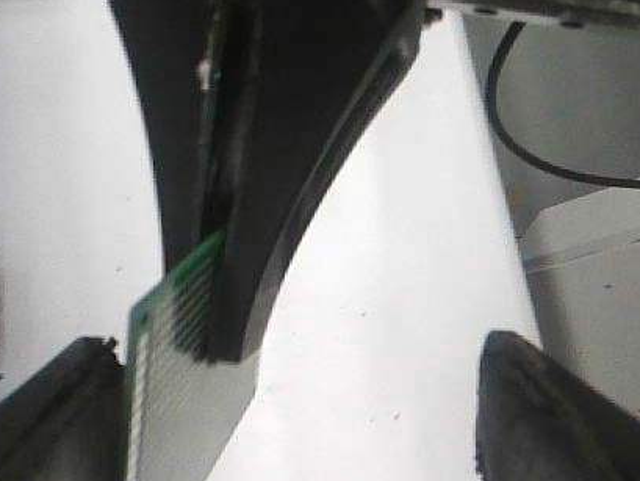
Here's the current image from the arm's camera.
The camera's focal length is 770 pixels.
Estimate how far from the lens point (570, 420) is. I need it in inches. 3.7 in
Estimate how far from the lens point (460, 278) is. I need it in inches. 12.8 in
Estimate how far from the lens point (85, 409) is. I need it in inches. 3.9 in
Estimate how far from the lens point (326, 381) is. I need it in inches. 12.1 in
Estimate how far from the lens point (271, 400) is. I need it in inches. 11.9 in
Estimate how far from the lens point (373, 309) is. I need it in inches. 12.5 in
